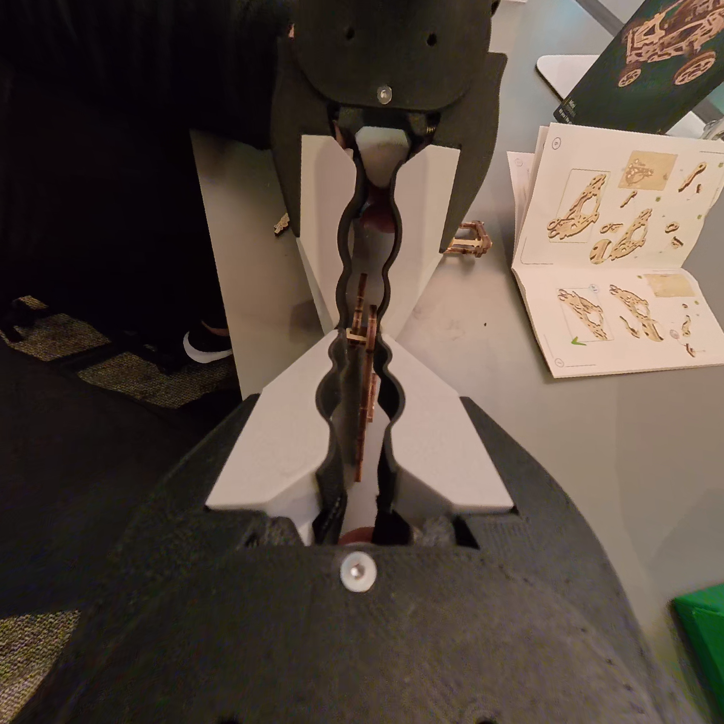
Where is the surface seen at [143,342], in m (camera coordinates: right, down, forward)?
(-0.551, -0.050, 0.767)

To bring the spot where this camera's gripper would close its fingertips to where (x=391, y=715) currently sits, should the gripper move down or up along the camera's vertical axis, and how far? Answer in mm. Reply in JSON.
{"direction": "down", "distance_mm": 58}

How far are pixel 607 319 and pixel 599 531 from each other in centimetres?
14.4

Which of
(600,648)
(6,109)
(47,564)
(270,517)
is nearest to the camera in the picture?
(600,648)

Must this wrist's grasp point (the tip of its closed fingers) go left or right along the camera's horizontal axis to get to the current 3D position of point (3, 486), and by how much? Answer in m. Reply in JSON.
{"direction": "left", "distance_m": 0.241}

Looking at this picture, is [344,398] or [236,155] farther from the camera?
[236,155]

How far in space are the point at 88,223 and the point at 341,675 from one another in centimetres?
43.5

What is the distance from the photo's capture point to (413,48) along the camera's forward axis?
4.46 inches

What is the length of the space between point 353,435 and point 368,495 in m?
0.032

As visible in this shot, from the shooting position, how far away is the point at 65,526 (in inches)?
8.23

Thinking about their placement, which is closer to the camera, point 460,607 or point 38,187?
point 460,607

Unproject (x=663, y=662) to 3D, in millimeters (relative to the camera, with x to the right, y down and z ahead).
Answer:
(148, 148, 149)

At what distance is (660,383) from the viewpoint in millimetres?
213

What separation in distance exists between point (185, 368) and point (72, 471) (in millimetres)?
679

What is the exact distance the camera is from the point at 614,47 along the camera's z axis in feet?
0.869

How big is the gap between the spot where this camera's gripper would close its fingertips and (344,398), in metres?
0.047

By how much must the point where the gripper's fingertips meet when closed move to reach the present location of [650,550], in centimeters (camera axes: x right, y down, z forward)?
(16.0, 12.0, 1.6)

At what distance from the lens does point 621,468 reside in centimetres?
18.5

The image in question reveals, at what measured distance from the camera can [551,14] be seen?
1.404 ft

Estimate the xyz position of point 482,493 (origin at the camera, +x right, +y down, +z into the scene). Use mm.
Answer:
(26, 28, 66)

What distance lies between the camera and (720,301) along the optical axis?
0.251m

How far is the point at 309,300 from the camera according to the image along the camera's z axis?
7.94 inches

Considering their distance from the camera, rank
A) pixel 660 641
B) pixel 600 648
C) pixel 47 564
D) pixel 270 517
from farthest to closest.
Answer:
pixel 47 564 > pixel 660 641 > pixel 270 517 > pixel 600 648

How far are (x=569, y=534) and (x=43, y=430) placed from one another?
1.075 ft

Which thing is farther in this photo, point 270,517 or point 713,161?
point 713,161

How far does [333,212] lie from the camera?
0.448ft

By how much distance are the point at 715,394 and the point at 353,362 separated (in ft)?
0.845
